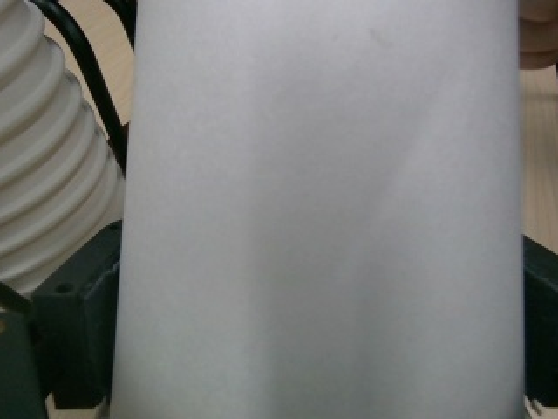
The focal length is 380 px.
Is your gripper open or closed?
It is open, with its jaws apart on either side of the large pale object.
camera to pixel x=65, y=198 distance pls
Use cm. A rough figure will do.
approx. 13 centimeters
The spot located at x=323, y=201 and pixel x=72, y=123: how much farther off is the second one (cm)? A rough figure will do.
approx. 8 centimeters
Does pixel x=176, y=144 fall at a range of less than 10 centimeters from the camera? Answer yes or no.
yes
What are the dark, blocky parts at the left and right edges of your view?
Your gripper's jaws
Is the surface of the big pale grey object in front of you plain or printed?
Plain
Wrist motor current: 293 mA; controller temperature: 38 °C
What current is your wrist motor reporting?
293 mA
